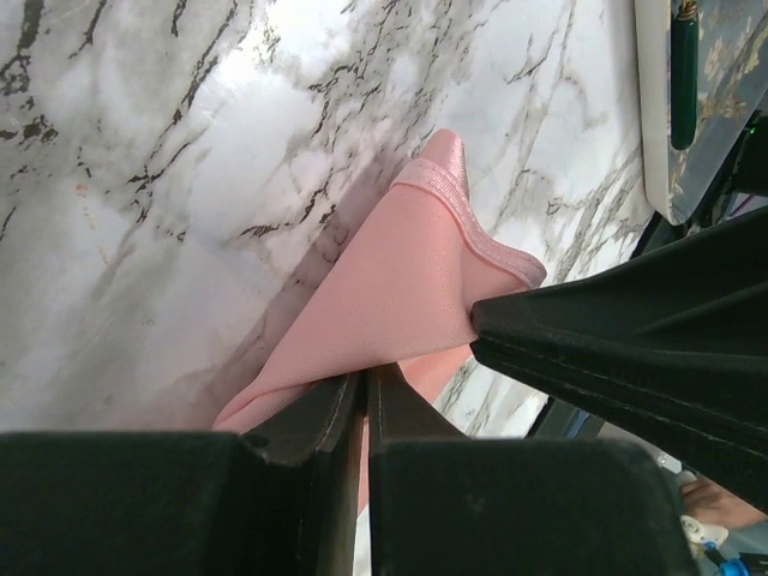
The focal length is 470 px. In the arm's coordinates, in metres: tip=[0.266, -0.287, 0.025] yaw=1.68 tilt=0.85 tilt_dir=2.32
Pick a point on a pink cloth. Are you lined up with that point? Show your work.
Pink cloth: pixel (399, 294)
Where the gripper would land, going straight down: (346, 340)
Offset right in the image ≈ -0.011 m, after correcting for the viewing angle (in raw pixels, the point is right of the landing spot)
Offset up in the image ≈ 0.032 m
Image right, in the arm's axes = (cos(yaw), sin(yaw)) = (cos(1.68), sin(1.68)) = (-0.109, 0.994)
Image up, in the arm's axes = (-sin(yaw), cos(yaw)) = (-0.994, -0.109)
Move = offset right · image right + offset up · image up = -0.011 · (-0.109, 0.994) + 0.032 · (-0.994, -0.109) = (-0.031, -0.014) m
Target = tip + move = (0.266, -0.287) + (-0.031, -0.014) = (0.235, -0.301) m
Length of the move = √((-0.031)² + (-0.014)²) = 0.034 m
Lined up (within 0.02 m)? 0.034 ≥ 0.02, so no
